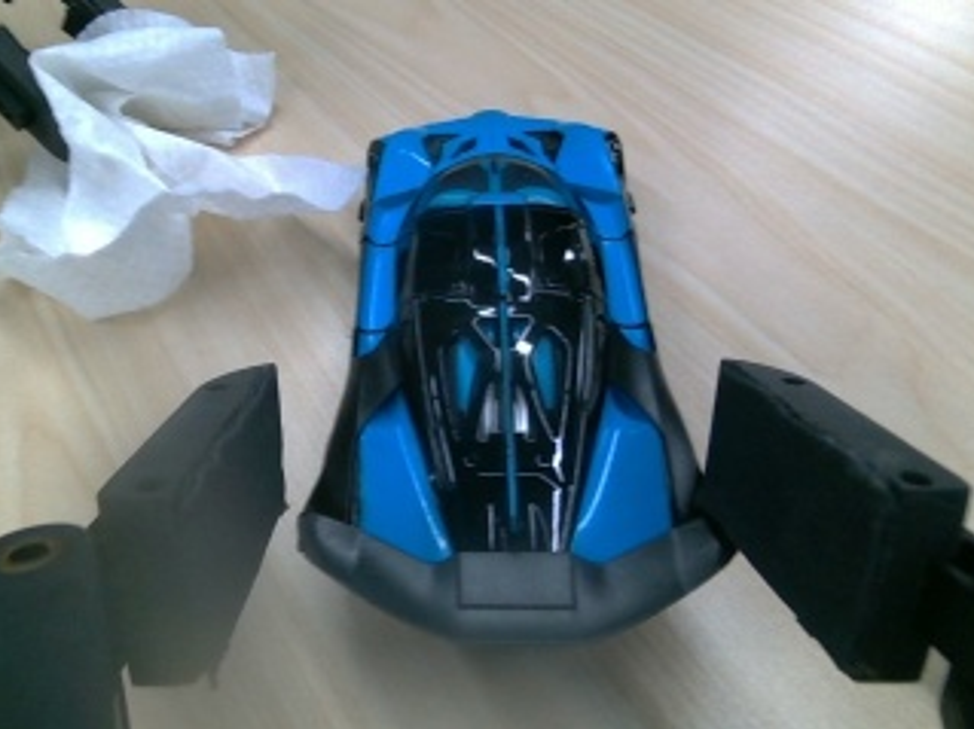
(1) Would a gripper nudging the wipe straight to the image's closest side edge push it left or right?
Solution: Left.
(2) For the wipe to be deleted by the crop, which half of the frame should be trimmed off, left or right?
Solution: Left.
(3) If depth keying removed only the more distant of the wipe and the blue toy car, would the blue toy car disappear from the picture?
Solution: No.
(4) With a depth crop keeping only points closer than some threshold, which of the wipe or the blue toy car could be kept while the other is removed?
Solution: The blue toy car.
